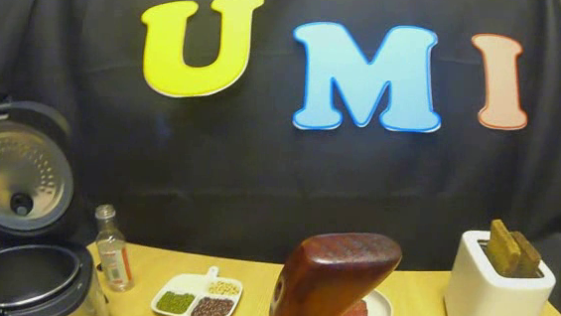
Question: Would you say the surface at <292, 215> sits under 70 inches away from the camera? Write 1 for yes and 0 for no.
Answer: 1

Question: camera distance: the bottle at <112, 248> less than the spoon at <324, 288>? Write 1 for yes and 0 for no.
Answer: 0

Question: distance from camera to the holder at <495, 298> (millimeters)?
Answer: 329 millimeters

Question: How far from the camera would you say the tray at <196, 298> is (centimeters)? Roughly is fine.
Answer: 55 centimeters

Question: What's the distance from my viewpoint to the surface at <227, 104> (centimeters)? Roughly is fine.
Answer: 82 centimeters

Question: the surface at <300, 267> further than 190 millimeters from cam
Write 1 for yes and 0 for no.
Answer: 0

